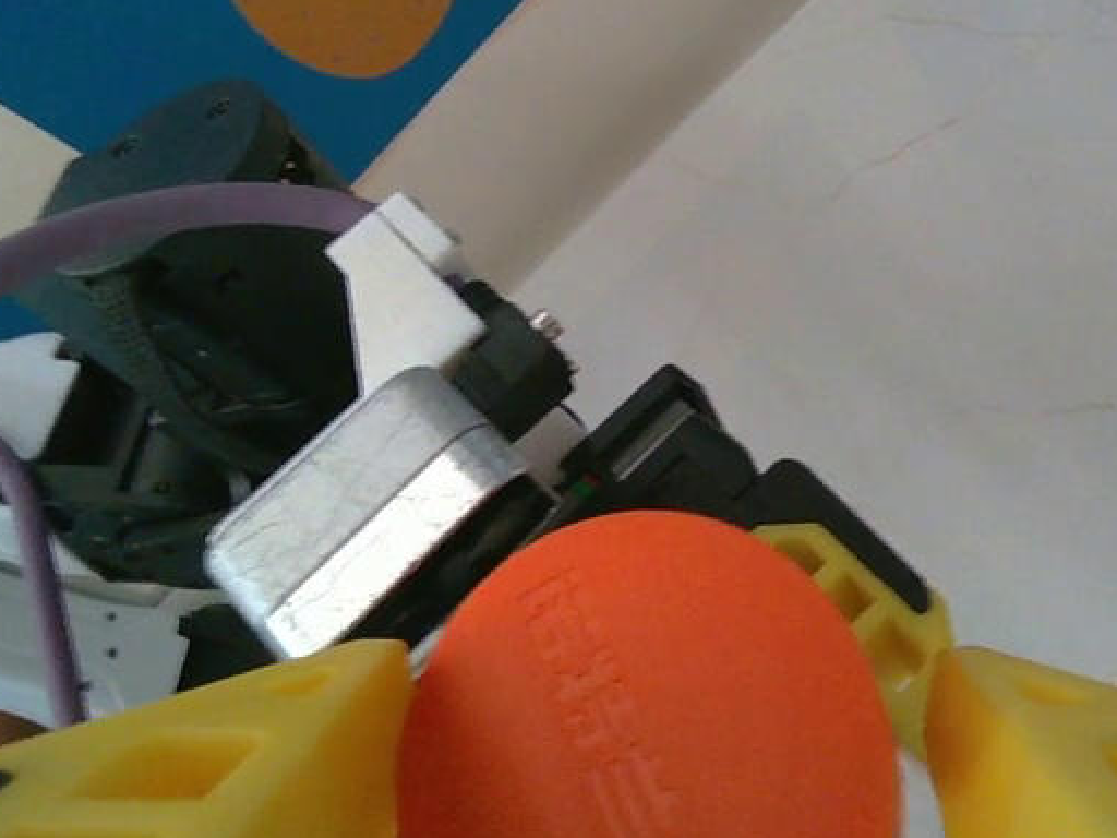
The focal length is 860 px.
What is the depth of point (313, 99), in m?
0.620
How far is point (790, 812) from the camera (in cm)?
7.4
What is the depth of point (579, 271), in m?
0.658
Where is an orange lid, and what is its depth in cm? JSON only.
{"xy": [649, 721], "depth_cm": 7.9}
